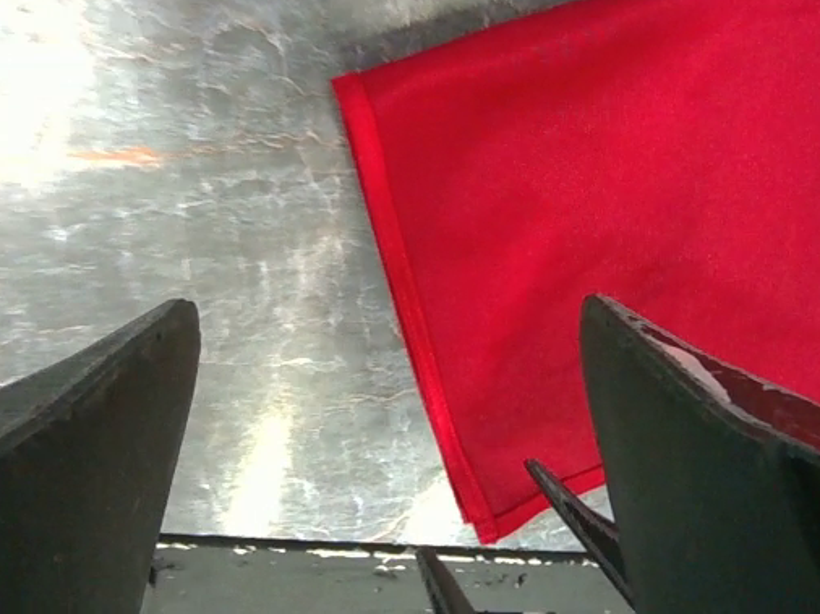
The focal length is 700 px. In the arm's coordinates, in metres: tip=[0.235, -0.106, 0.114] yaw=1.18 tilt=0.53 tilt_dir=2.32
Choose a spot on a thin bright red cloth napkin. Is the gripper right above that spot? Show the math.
Thin bright red cloth napkin: at (668, 148)
Where the gripper would land: (318, 169)
Gap right in the image ≈ 0.132 m
Gap up in the image ≈ -0.001 m
Image right, in the arm's axes = (cos(yaw), sin(yaw)) = (cos(1.18), sin(1.18)) = (0.381, 0.925)
Image up, in the arm's axes = (-sin(yaw), cos(yaw)) = (-0.925, 0.381)
Move = gap right × image right + gap up × image up = 0.132 × (0.381, 0.925) + (-0.001) × (-0.925, 0.381) = (0.051, 0.122) m
Target = tip + move = (0.235, -0.106) + (0.051, 0.122) = (0.286, 0.016) m
Length of the move = √(0.051² + 0.122²) = 0.132 m
Lined up (within 0.02 m)? 0.132 ≥ 0.02, so no
